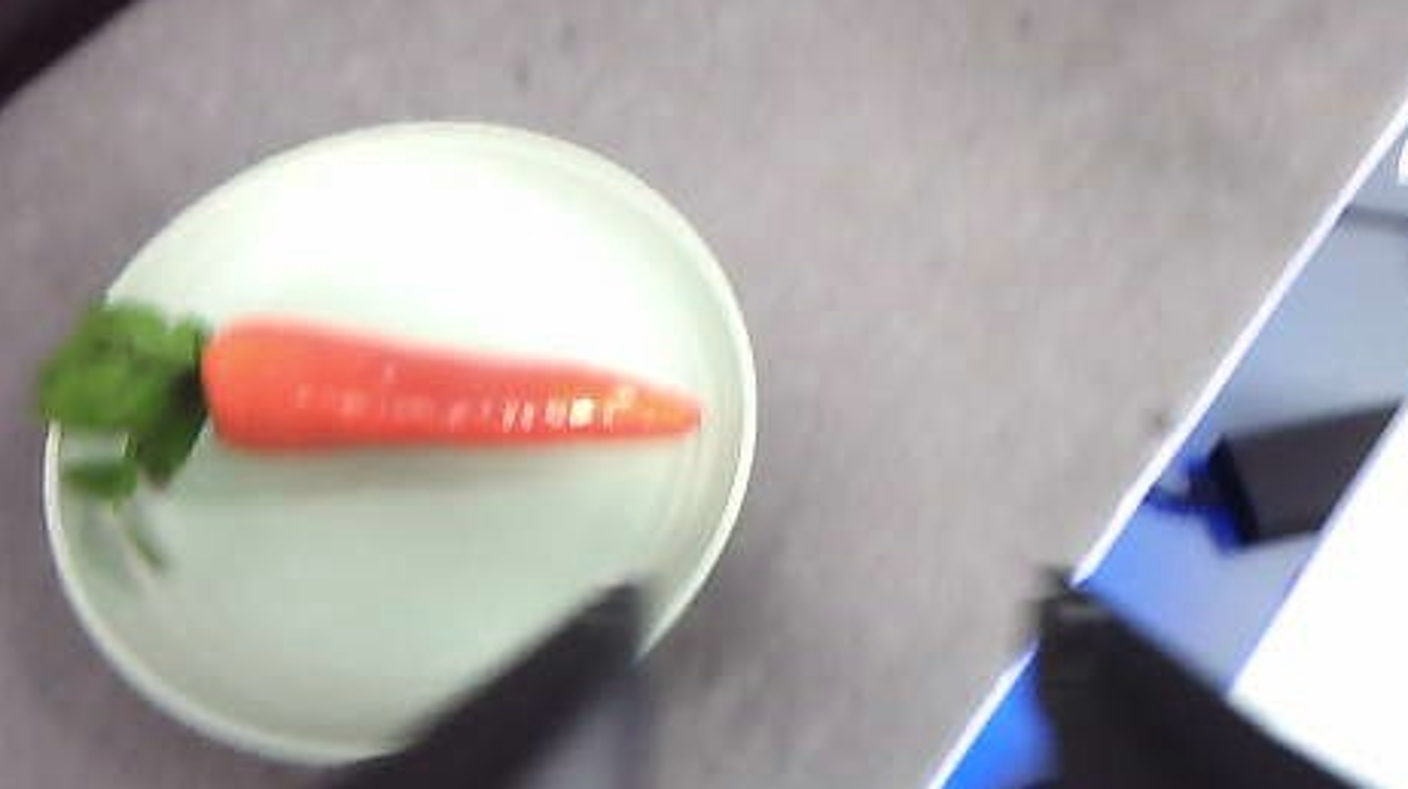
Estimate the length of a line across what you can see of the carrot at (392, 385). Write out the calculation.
Physical span ≈ 12.4 cm
Endpoints: (205, 385), (647, 385)
Span in the image = 647 - 205 = 442 px
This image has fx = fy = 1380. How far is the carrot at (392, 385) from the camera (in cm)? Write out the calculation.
Distance = focal length * physical span / span in the image = 1380 * 12.4 / 442 = 38.7 cm
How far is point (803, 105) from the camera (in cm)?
49.0
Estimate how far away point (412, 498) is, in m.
0.418
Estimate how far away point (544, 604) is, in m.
0.404
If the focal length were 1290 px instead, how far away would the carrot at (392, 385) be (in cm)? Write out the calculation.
Distance = focal length * physical span / span in the image = 1290 * 12.4 / 442 = 36.2 cm
